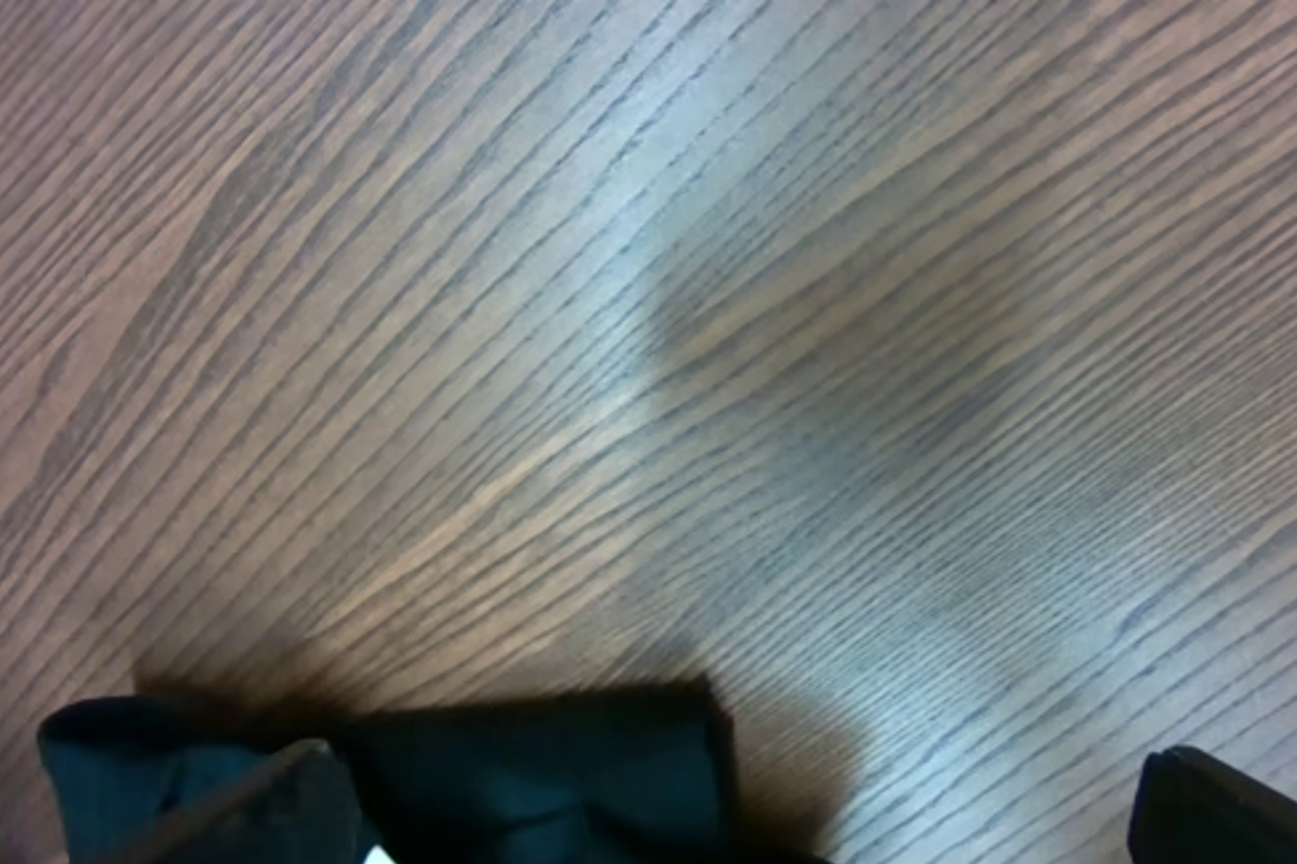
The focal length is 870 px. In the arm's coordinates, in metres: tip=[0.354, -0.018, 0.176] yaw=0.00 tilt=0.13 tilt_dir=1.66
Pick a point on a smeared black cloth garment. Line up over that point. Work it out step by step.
Smeared black cloth garment: at (546, 809)
Spot straight below the gripper: (752, 412)
Gap right in the picture ≈ -0.072 m
Gap up in the picture ≈ -0.142 m
Picture right, in the arm's axes = (cos(yaw), sin(yaw)) = (cos(0.00), sin(0.00)) = (1.000, 0.000)
Picture up, in the arm's axes = (-sin(yaw), cos(yaw)) = (0.000, 1.000)
Move = gap right × picture right + gap up × picture up = -0.072 × (1.000, 0.000) + (-0.142) × (0.000, 1.000) = (-0.072, -0.142) m
Target = tip + move = (0.354, -0.018) + (-0.072, -0.142) = (0.282, -0.160) m
Distance to move = √((-0.072)² + (-0.142)²) = 0.159 m
Lined up before the move (within 0.02 m)? 0.159 ≥ 0.02, so no
